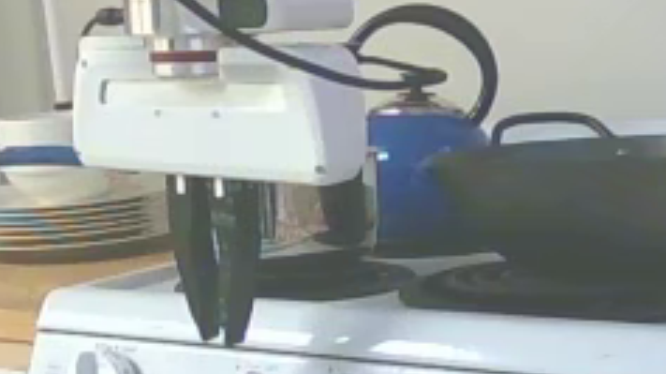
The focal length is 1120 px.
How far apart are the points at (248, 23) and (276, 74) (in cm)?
3.1
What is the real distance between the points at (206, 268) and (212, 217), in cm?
3.5
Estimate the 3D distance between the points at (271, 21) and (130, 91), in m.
0.131
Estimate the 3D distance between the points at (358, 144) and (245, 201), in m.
0.080
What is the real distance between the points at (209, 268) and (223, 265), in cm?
2.3
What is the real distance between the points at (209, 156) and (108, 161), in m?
0.085
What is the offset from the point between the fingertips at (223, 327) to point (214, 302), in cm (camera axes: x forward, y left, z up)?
0.2, 0.5, 1.5
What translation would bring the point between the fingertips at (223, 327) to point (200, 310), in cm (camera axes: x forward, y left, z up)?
-0.7, 1.2, 1.1
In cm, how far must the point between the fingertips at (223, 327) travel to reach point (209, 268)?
3.6
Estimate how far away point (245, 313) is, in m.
0.653
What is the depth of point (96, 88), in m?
0.665
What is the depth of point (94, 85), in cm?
66.5
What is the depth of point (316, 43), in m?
0.578
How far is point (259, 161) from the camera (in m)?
0.598
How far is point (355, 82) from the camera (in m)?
0.590
